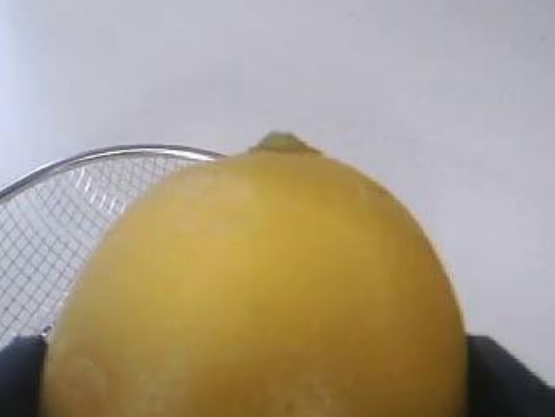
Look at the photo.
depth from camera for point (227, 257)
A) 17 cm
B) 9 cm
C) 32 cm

B

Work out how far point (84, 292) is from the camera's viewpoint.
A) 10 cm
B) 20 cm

A

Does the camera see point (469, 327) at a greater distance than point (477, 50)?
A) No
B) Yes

A

